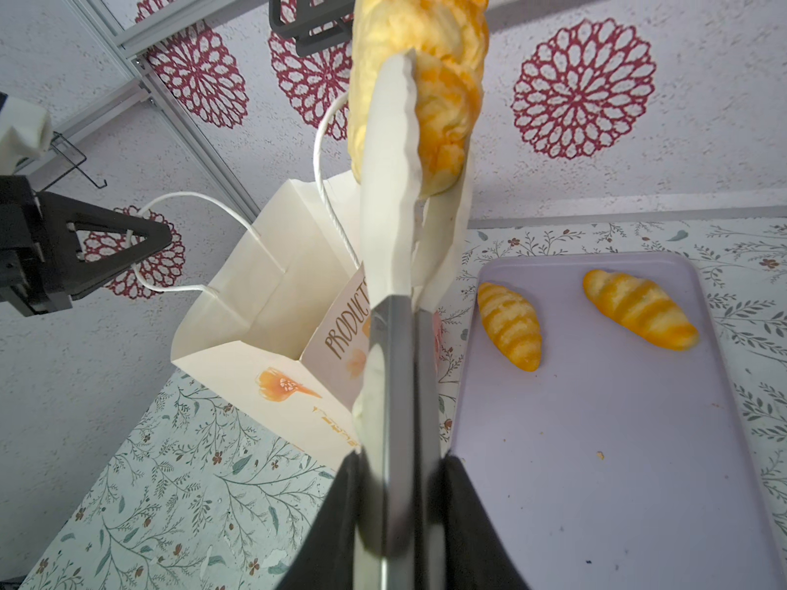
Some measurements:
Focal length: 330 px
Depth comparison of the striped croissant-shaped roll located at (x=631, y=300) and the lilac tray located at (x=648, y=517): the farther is the striped croissant-shaped roll.
